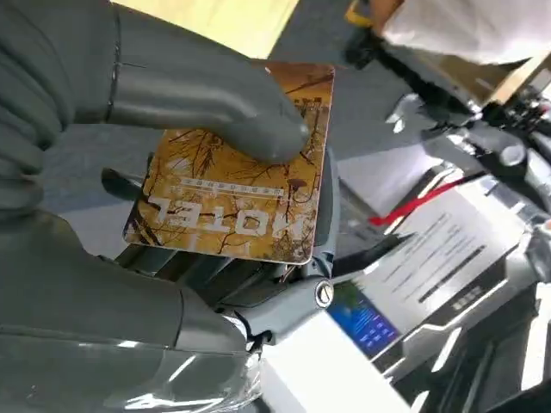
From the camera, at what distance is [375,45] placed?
2.213 metres

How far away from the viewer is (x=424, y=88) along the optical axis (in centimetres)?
190.7

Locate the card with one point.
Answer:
(237, 184)

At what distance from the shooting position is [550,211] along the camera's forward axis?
1538 mm

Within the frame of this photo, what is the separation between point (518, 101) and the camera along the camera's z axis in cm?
392.7

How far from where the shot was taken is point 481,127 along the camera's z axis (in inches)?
64.16

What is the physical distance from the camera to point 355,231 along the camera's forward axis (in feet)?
4.530

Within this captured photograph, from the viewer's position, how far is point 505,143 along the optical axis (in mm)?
1566

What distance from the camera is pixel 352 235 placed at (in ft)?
4.475
